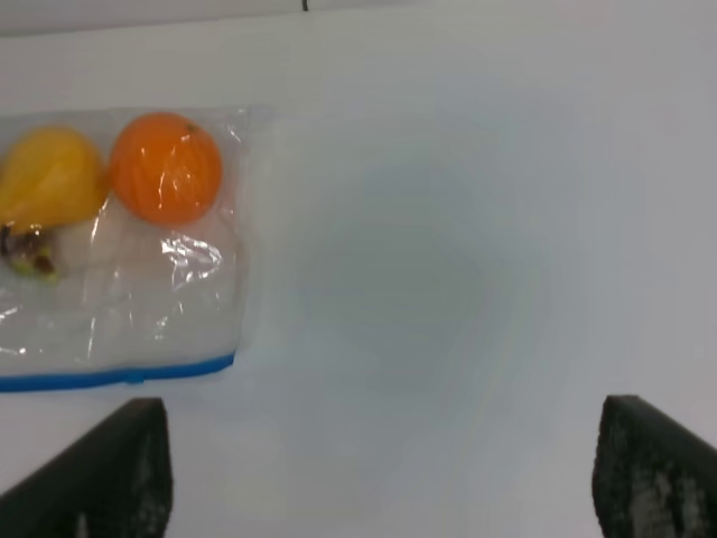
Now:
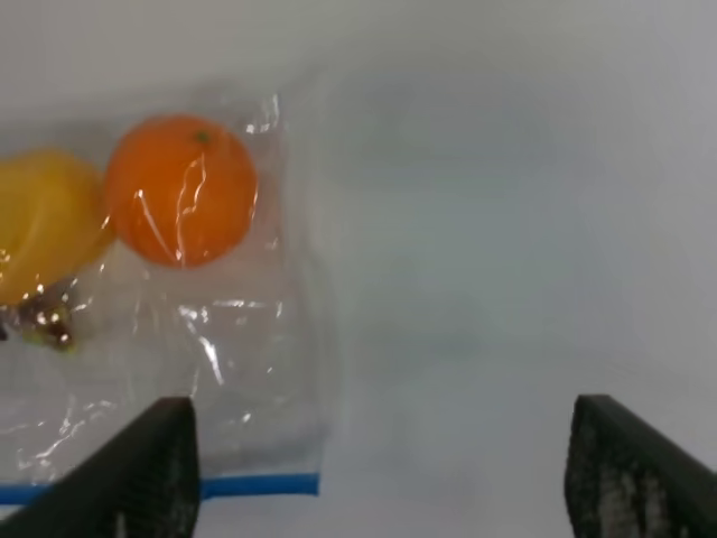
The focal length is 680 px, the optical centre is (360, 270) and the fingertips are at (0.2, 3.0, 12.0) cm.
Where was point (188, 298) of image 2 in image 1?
[154, 250]
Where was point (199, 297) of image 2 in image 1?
[164, 248]
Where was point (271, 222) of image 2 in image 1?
[229, 201]
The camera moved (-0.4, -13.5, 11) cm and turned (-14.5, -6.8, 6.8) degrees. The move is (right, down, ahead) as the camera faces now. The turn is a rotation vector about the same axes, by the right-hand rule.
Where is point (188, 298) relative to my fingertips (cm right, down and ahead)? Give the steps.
Same point in image 1: (154, 250)
Lens distortion: small
Corrected for the turn = (154, 250) rotated by (14.5, 6.8, -6.8) degrees = (223, 97)
Shift in y = 97 - 298 = -201 px
Pixels from centre = 97 - 270 = -173 px
Depth = (focal length · move down - pixels from centre · move ahead) / shift = (680 · (-13.5) - (-173) · 11) / (-201) = (-9180 - (-1903)) / (-201) = -7277 / (-201) = 36.2 cm
Right of the camera = (x - centre x) · depth / focal length = (188 - 360) · 36.2 / 680 = -9.2 cm
Down from the camera = (y - centre y) · depth / focal length = (298 - 270) · 36.2 / 680 = 1.5 cm
From the fingertips = (right, down, depth) - fingertips = (-9.2, 1.5, 36.2) - (0.2, 3.0, 12.0) = (-9.4, -1.5, 24.2) cm
Between the fingers? no
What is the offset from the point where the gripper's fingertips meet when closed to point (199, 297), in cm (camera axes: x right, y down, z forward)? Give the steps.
Same point in image 1: (164, 248)
Lens distortion: small
Corrected for the turn = (164, 248) rotated by (14.5, 6.8, -6.8) degrees = (232, 93)
Shift in y = 93 - 297 = -204 px
Pixels from centre = 93 - 270 = -177 px
Depth = (focal length · move down - pixels from centre · move ahead) / shift = (680 · (-13.5) - (-177) · 11) / (-204) = (-9180 - (-1947)) / (-204) = -7233 / (-204) = 35.5 cm
Right of the camera = (x - centre x) · depth / focal length = (199 - 360) · 35.5 / 680 = -8.4 cm
Down from the camera = (y - centre y) · depth / focal length = (297 - 270) · 35.5 / 680 = 1.4 cm
From the fingertips = (right, down, depth) - fingertips = (-8.4, 1.4, 35.5) - (0.2, 3.0, 12.0) = (-8.6, -1.6, 23.5) cm
Between the fingers? no
